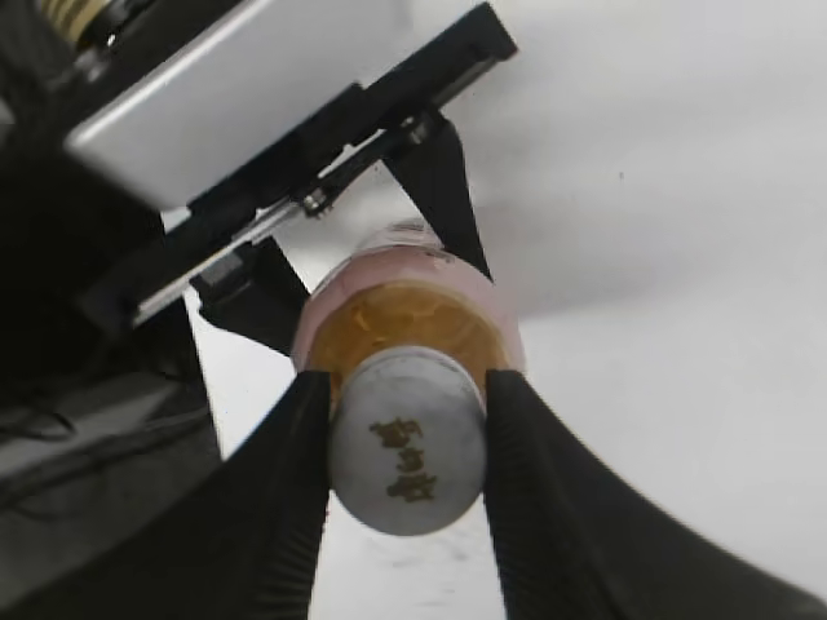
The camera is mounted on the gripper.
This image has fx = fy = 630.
The camera sees the bottle at (x=402, y=317) at a depth of 5.8 inches.
Distance from the claw tips to the white cap at (x=407, y=443) is estimated at 0.5 inches.
